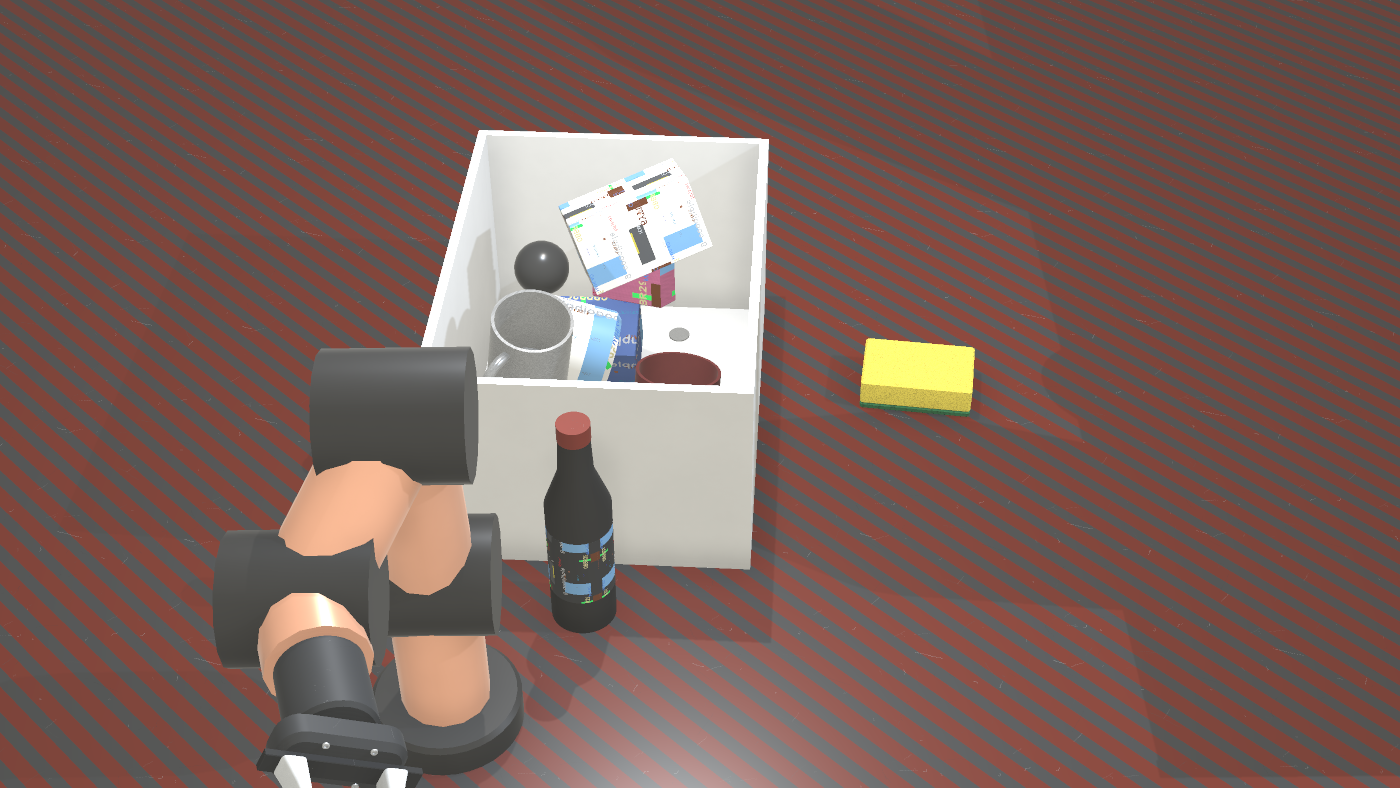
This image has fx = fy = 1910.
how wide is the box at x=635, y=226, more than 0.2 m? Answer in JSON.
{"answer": false}

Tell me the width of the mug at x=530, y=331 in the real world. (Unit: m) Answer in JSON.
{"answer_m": 0.08}

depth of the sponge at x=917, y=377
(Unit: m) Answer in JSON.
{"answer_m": 1.97}

